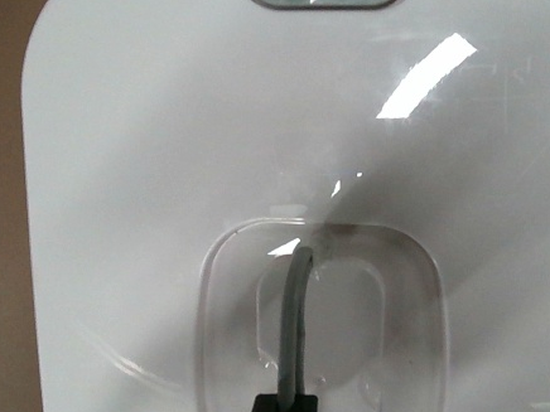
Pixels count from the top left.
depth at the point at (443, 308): 7.0 in
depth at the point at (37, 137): 7.3 in
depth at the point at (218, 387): 7.6 in
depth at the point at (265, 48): 6.8 in
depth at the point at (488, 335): 6.9 in
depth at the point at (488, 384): 7.0 in
